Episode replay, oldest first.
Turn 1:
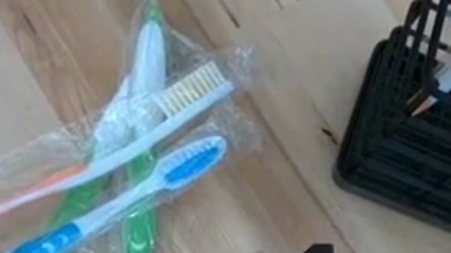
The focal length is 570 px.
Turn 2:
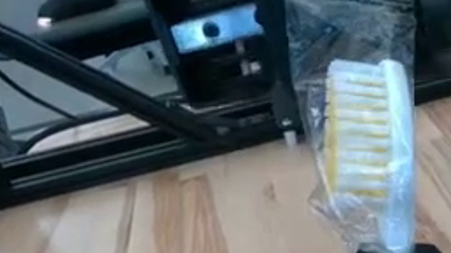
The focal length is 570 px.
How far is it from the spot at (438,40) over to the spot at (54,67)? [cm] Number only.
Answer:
50.4
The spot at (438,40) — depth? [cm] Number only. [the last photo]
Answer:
11.3
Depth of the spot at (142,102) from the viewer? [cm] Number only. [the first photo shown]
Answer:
25.4
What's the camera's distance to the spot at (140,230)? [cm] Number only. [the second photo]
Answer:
53.4
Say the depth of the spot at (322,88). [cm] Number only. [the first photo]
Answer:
28.3
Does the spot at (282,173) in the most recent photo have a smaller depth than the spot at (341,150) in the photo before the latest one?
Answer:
No
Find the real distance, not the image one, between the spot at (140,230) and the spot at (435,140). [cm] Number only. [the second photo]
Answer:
29.2
